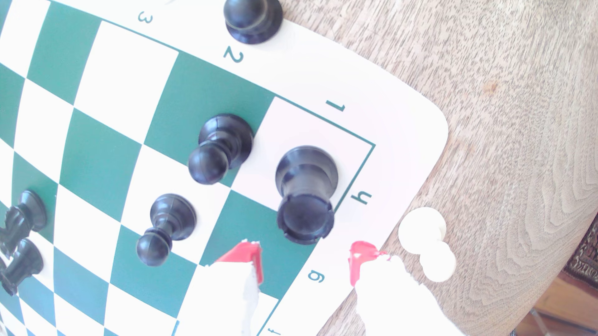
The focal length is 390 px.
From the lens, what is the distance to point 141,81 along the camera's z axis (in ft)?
0.40

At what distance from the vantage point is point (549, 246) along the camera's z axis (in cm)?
14.8

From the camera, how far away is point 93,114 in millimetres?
124

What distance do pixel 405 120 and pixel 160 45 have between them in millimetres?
89

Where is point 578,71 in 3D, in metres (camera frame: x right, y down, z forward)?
(0.113, -0.045, 0.119)

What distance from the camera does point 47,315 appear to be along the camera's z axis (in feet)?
0.54

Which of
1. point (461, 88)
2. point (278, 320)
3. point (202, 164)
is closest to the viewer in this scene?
point (202, 164)

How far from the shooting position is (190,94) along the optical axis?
123 mm

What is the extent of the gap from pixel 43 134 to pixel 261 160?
10.2cm

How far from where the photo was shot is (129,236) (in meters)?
0.14

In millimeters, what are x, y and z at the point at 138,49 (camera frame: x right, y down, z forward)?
(-62, -45, 116)

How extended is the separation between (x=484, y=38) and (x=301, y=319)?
135mm

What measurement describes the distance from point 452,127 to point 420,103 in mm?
15

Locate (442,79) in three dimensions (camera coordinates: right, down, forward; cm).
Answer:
(4.4, -3.3, 12.2)

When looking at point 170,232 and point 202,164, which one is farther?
point 170,232

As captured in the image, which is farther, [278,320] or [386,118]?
[278,320]

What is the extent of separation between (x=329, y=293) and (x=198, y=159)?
81mm

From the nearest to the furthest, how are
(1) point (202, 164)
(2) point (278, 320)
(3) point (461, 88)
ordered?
(1) point (202, 164) < (3) point (461, 88) < (2) point (278, 320)

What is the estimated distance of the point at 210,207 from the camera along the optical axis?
137 mm

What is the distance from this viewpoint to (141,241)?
111mm

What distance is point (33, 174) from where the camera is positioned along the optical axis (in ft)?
0.43

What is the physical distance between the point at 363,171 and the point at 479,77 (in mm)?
55

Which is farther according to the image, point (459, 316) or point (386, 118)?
point (459, 316)
